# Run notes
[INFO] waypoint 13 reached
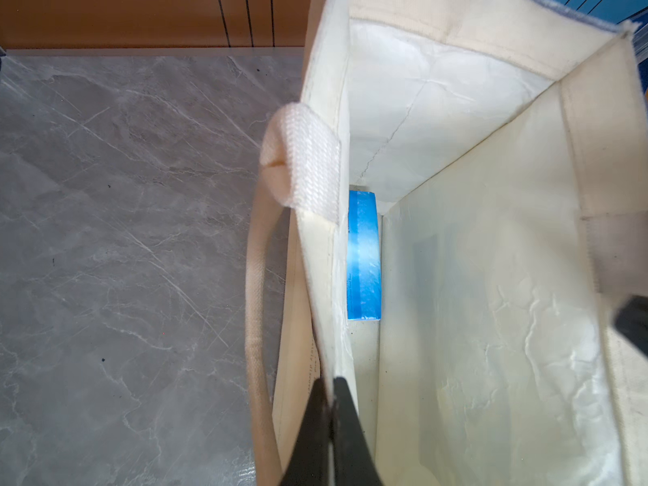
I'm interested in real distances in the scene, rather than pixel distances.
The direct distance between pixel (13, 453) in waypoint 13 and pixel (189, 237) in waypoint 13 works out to 26.9 cm.
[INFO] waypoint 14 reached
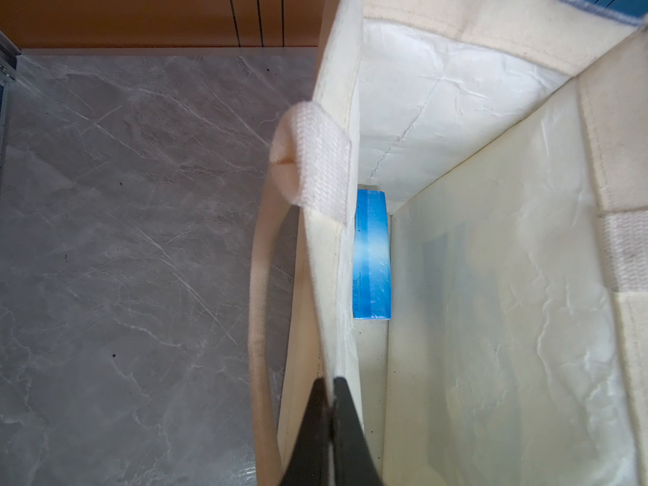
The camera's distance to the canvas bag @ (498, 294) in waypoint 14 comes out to 20.5 cm.
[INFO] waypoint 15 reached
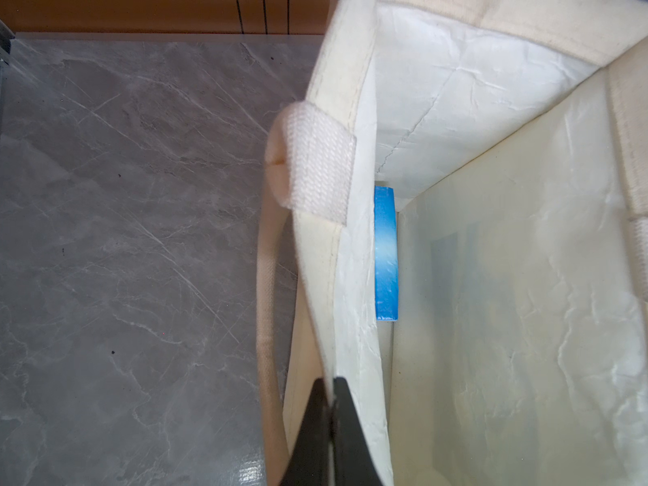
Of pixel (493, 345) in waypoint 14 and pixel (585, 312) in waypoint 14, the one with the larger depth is pixel (493, 345) in waypoint 14.
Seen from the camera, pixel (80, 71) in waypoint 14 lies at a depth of 39.6 cm.
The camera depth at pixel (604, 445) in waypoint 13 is 14.2 cm.
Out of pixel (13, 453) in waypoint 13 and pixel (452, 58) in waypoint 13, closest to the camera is pixel (452, 58) in waypoint 13.
